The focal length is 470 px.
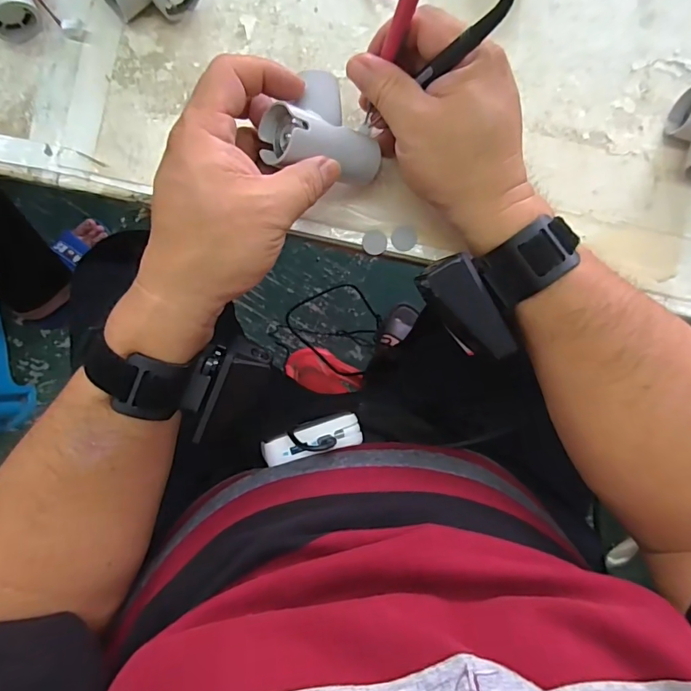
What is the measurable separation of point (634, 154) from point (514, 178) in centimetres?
14.1

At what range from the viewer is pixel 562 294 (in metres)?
0.266

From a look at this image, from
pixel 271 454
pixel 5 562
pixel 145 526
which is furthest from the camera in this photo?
pixel 271 454

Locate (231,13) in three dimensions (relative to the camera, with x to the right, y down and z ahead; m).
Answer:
(-0.082, -0.239, 0.324)

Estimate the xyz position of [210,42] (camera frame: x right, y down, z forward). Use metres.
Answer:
(-0.097, -0.217, 0.323)

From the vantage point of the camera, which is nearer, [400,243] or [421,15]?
[421,15]

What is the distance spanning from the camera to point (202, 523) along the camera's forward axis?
0.980 feet

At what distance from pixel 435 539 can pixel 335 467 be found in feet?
0.262

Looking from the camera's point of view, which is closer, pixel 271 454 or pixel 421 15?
pixel 421 15

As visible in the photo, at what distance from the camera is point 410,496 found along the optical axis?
11.43 inches

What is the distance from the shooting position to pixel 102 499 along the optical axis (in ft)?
0.833

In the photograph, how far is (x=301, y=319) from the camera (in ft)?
3.520

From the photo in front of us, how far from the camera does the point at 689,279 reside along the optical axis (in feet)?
1.130

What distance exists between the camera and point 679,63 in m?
0.344

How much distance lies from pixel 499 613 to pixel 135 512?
206 mm

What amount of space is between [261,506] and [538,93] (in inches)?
13.59

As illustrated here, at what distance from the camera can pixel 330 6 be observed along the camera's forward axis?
329 mm

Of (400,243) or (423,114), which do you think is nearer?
(423,114)

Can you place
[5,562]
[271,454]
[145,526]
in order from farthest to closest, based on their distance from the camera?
1. [271,454]
2. [145,526]
3. [5,562]

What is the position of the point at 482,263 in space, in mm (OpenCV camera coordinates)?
(83, -50, 284)

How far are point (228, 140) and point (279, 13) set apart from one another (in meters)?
0.161

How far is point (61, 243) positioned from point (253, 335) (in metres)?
0.448

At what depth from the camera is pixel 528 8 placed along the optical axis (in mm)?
338
